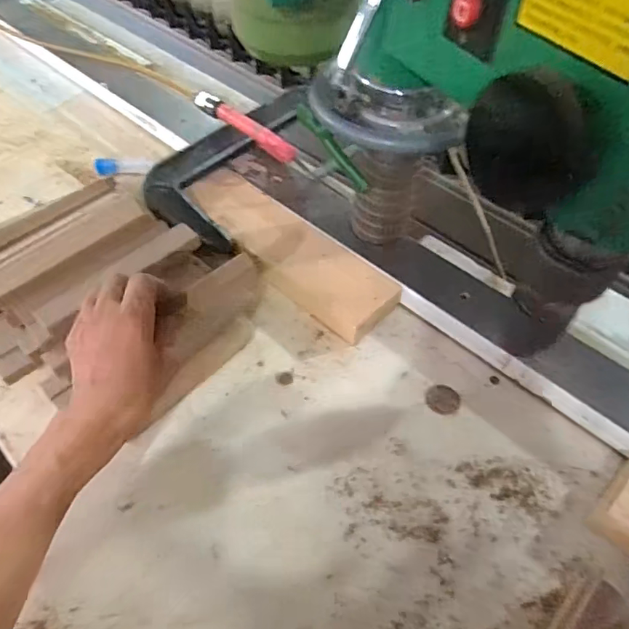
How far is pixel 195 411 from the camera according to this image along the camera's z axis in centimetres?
49.4

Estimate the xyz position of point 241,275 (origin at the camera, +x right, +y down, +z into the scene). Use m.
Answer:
(-0.066, -0.034, 0.433)

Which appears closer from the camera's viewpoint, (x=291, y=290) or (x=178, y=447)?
(x=178, y=447)

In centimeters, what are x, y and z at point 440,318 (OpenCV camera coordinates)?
(13.8, 0.7, 54.8)

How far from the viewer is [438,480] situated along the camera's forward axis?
45.8cm

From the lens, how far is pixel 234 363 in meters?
0.535

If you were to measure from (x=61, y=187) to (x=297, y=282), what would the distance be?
42.4cm

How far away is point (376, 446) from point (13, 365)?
38.6 cm

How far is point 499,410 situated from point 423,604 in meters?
0.208

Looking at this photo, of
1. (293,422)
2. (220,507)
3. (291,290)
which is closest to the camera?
(220,507)

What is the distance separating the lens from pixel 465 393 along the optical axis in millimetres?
519

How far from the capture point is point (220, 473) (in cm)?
45.6

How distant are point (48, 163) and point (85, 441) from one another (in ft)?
1.968

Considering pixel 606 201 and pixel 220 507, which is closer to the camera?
pixel 606 201

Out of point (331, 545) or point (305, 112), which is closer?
point (331, 545)

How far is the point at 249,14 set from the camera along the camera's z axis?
0.590m

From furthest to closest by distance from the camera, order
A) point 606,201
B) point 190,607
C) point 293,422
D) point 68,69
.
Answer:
1. point 68,69
2. point 293,422
3. point 190,607
4. point 606,201

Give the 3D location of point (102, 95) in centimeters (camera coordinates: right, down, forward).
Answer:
(-37.2, -38.1, 85.7)

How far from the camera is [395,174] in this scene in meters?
0.538

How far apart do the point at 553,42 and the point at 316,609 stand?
1.403 feet

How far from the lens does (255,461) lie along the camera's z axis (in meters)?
0.462

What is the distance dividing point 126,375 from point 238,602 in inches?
8.60

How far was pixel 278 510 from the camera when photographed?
43.5 centimetres
